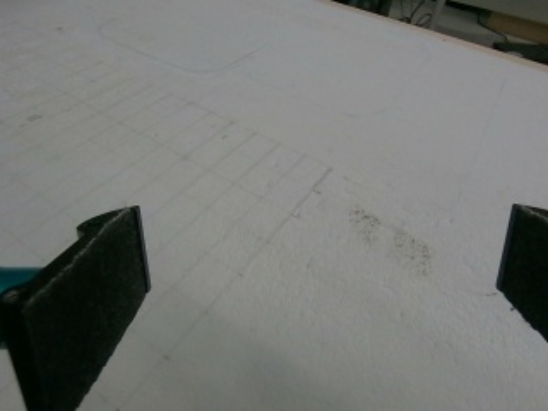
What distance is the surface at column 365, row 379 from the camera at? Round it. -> 15 centimeters or so.
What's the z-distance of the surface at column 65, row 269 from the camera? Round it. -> I'd estimate 6 centimeters.
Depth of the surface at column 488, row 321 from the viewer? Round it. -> The depth is 17 centimeters.
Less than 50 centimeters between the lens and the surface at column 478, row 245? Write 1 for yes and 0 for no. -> 1
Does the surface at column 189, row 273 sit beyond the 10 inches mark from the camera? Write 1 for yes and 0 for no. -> 0
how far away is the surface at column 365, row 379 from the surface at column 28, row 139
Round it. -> Somewhere around 24 centimeters.
